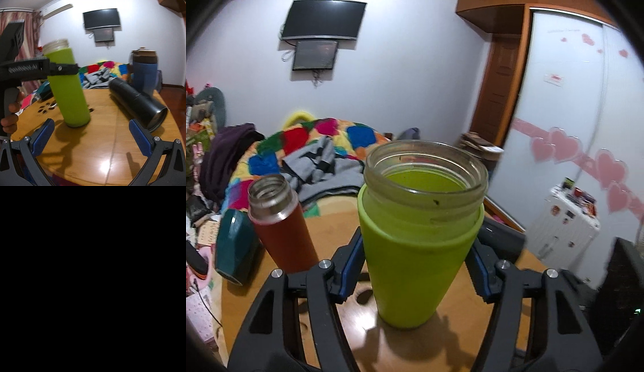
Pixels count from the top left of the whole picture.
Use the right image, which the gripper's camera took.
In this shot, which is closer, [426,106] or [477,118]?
[426,106]

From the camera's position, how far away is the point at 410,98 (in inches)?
71.84

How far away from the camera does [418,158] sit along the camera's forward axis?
0.287 ft

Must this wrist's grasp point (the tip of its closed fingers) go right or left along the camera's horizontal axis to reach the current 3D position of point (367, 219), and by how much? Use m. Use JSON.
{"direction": "left", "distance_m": 0.018}

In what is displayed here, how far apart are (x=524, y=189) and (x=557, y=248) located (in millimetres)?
692

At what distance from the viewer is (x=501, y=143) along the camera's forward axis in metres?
1.35

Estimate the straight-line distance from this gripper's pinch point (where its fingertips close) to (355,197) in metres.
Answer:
0.38

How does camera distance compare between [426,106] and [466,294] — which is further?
[426,106]

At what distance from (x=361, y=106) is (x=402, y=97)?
1.519 ft

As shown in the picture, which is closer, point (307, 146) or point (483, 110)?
point (307, 146)

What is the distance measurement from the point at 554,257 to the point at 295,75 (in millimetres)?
2319

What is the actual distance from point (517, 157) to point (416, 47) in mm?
1532

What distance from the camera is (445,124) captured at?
7.443 feet

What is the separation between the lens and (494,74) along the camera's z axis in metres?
1.86

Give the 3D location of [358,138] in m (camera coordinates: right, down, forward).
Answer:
(-0.284, -0.240, 0.834)

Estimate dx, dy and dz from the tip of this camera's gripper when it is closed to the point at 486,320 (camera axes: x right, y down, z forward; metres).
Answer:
(0.089, 0.136, 0.030)

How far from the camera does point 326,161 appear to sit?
59.6 cm

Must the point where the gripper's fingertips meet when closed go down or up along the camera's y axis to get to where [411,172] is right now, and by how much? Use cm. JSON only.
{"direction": "up", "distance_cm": 4.1}

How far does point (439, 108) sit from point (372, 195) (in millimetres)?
2281

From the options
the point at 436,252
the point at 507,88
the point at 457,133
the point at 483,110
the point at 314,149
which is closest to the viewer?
the point at 436,252

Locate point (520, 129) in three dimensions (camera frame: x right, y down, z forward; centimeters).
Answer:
(86.2, -45.7, 120.0)

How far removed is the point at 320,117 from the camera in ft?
4.77

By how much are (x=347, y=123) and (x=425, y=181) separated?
36.07 inches

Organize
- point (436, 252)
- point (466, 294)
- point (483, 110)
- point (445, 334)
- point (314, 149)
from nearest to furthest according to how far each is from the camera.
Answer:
point (436, 252), point (445, 334), point (466, 294), point (314, 149), point (483, 110)

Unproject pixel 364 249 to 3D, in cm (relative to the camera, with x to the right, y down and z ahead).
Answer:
(-2.7, 3.3, 8.5)

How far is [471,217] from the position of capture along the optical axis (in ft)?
0.22

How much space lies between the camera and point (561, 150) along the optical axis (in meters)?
0.92
